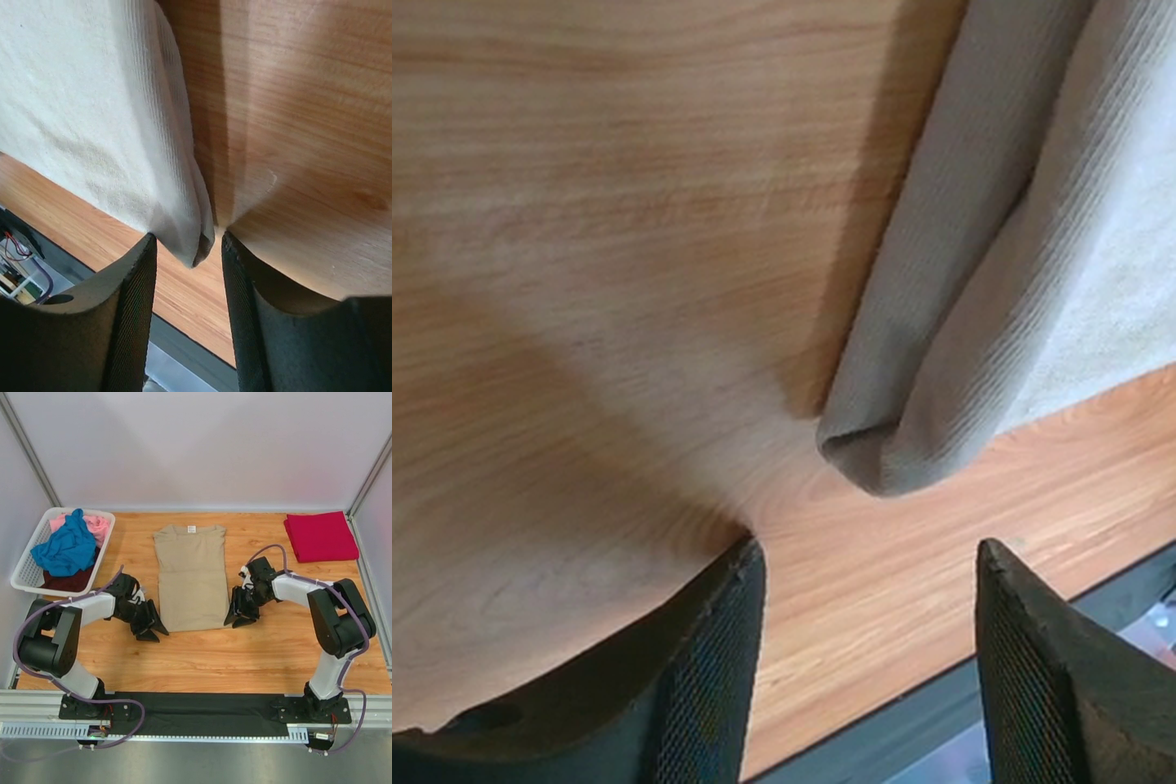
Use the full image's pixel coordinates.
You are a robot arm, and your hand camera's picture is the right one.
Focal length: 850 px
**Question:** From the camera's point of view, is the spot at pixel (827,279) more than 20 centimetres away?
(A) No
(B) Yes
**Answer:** (A)

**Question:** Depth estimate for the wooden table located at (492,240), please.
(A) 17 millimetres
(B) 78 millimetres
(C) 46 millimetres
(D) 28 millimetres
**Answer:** (B)

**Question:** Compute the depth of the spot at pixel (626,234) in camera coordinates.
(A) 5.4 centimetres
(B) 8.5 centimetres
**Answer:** (B)

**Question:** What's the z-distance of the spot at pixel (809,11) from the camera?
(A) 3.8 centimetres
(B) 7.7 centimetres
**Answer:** (B)

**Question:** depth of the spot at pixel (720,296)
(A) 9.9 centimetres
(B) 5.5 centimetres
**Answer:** (A)

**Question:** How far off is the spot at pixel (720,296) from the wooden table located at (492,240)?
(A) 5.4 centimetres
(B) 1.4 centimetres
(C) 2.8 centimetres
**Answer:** (C)

